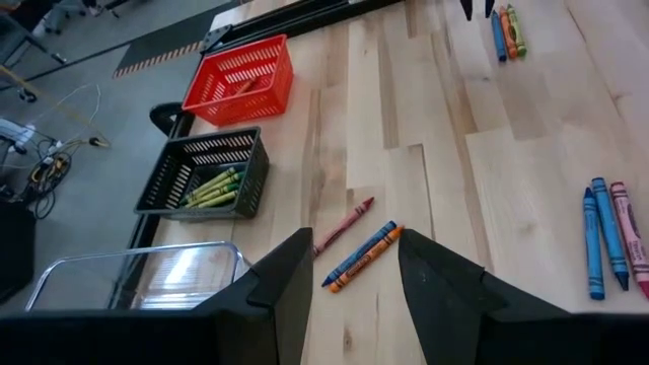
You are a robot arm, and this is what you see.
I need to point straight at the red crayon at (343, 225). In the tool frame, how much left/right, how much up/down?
right by 0.5 cm, then down by 9.9 cm
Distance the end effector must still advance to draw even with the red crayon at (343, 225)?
20.7 cm
